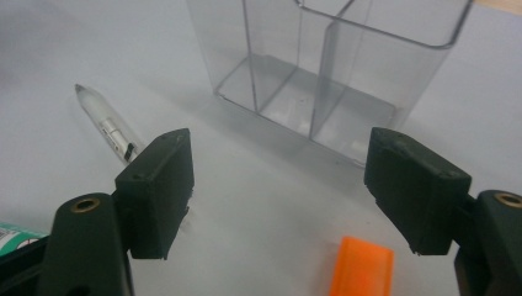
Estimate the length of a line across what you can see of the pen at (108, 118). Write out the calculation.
True size ≈ 1.6 cm
Edge pixels: (97, 127), (116, 113)
Size in the image = sqrt((116 - 97)^2 + (127 - 113)^2) = 24 px
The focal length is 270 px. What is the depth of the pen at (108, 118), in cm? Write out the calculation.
Distance from the camera = focal length * true size / size in the image = 270 * 1.6 / 24 = 18.0 cm
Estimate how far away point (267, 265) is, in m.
0.136
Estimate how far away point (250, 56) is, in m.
0.145
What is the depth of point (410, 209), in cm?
7.9
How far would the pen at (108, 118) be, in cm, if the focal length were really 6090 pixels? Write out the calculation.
Distance from the camera = focal length * true size / size in the image = 6090 * 1.6 / 24 = 406.0 cm
